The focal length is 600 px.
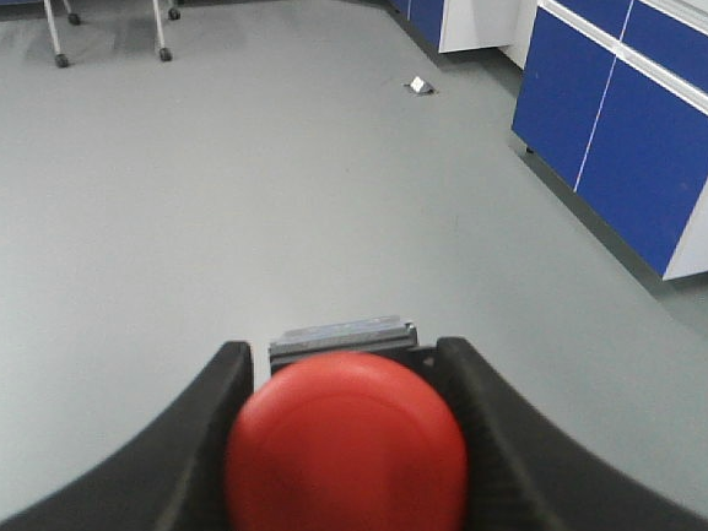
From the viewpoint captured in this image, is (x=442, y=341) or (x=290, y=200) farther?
(x=290, y=200)

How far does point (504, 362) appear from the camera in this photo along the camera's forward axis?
1.428 metres

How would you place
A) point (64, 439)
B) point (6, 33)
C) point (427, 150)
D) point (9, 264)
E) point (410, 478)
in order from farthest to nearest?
point (6, 33)
point (427, 150)
point (9, 264)
point (64, 439)
point (410, 478)

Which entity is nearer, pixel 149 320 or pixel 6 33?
pixel 149 320

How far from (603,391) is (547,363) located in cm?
12.7

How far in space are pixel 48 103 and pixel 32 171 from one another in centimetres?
49.8

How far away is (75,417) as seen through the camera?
1.300 metres

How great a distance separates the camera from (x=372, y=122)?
2265mm

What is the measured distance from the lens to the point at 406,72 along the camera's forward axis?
8.500 feet

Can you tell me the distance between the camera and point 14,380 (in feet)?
4.486

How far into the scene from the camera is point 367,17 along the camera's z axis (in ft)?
10.054

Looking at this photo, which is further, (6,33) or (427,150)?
(6,33)

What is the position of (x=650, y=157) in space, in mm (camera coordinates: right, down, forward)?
(722, -264, 1486)

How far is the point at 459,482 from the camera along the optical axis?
7.5cm

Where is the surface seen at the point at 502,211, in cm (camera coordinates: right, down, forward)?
(45.4, -16.6, 186.1)

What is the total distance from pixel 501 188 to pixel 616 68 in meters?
0.529

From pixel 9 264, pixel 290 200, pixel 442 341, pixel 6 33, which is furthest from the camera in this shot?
pixel 6 33

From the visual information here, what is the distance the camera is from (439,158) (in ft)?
6.810

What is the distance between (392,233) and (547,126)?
60.4 centimetres

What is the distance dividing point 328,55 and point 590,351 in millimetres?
1828

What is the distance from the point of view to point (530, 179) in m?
1.991

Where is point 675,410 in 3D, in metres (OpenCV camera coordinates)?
(0.689, 0.309, 1.346)

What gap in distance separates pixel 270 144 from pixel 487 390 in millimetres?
2108
